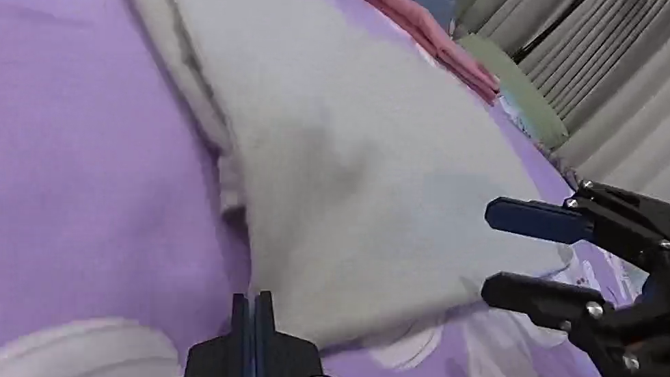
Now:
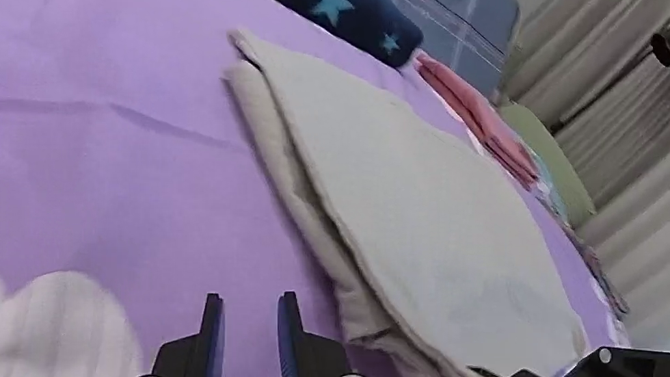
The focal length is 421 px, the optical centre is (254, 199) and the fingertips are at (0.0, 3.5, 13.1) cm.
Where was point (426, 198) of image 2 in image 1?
[356, 84]
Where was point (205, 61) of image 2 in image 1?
out of view
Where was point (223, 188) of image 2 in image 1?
[101, 64]
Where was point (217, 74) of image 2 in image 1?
out of view
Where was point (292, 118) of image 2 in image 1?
[182, 1]
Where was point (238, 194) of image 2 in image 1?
[122, 70]
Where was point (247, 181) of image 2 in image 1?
[134, 59]
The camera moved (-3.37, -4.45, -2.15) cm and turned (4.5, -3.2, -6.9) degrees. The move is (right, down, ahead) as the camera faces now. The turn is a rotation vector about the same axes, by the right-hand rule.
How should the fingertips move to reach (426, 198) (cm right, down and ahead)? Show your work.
In image 1: (356, 84)
Lens distortion: small
Without the rotation = (356, 84) rotated by (-4.5, 3.2, 6.9) degrees = (390, 132)
Disparity in y = 132 - 198 = -66 px
Pixels from centre = 132 - 199 = -67 px
Depth = (focal length * move down - pixels from centre * move ahead) / disparity = (421 * (-4.45) - (-67) * (-2.15)) / (-66) = (-1873.45 - 144.05) / (-66) = -2017.5 / (-66) = 30.6 cm
Right of the camera ~ 13.3 cm
Down from the camera ~ -0.1 cm
Offset = (right, down, depth) - fingertips = (13.3, -0.1, 30.6) - (0.0, 3.5, 13.1) = (13.3, -3.6, 17.5) cm
Between the fingers? no
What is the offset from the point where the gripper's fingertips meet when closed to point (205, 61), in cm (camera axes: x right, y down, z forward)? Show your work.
In image 1: out of view, so can't triangulate
Depth by eye ~ 25.4 cm
Right of the camera ~ -3.1 cm
Down from the camera ~ -8.7 cm
Offset = (right, down, depth) - fingertips = (-3.1, -8.7, 25.4) - (0.0, 3.5, 13.1) = (-3.1, -12.2, 12.3) cm
Between the fingers? no
